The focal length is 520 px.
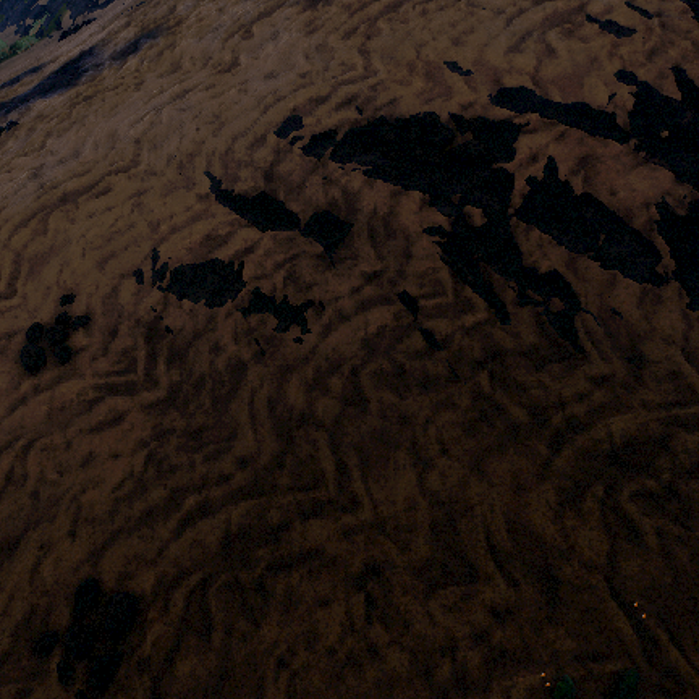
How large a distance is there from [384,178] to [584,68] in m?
1.61

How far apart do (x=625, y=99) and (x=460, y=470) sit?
279 centimetres

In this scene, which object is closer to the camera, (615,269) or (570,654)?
(570,654)

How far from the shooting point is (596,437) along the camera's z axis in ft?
9.19

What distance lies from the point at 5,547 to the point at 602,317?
3.55 m

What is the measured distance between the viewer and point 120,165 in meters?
4.11

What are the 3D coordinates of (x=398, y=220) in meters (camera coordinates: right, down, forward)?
(0.31, -0.86, 3.57)

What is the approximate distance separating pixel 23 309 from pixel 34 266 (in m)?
0.42

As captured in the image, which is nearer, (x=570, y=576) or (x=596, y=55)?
(x=570, y=576)

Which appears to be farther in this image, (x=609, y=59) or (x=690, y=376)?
(x=609, y=59)

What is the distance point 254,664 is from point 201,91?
4.50 m

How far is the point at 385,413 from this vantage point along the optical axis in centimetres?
294

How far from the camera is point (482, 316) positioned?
3.24 m

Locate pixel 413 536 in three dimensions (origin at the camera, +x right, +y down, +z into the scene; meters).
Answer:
(0.29, 0.89, 2.49)

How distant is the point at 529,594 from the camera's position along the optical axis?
232cm

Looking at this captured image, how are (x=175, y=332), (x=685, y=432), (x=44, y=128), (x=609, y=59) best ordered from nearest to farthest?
(x=685, y=432) < (x=175, y=332) < (x=609, y=59) < (x=44, y=128)

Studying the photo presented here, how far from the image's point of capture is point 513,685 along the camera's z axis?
6.75 ft

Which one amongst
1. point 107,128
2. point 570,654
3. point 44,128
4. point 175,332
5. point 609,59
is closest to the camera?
point 570,654

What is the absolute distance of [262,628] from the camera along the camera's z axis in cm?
222

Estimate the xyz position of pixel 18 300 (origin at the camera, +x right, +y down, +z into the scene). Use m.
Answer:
(-2.35, -0.35, 3.42)

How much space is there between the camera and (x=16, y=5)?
1459cm

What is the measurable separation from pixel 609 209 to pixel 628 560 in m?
2.12

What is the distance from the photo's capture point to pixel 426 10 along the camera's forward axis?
455 centimetres
